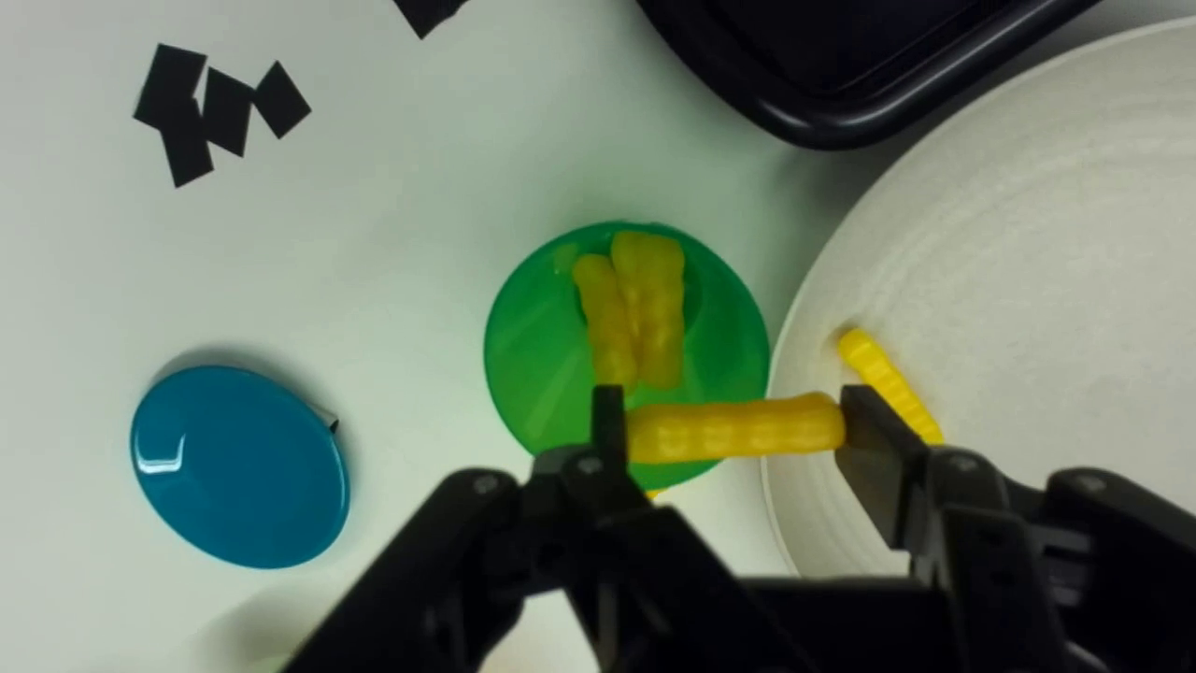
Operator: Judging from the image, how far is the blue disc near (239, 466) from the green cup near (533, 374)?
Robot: 0.16 m
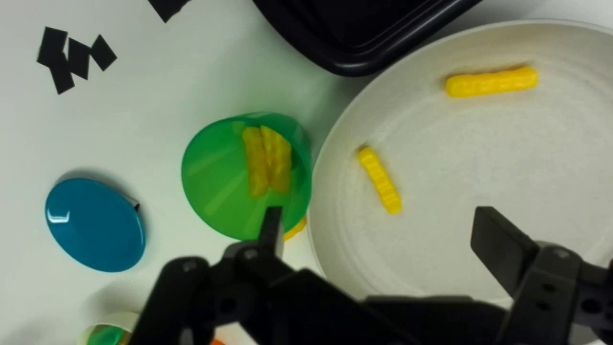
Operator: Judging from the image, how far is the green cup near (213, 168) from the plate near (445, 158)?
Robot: 0.17 m
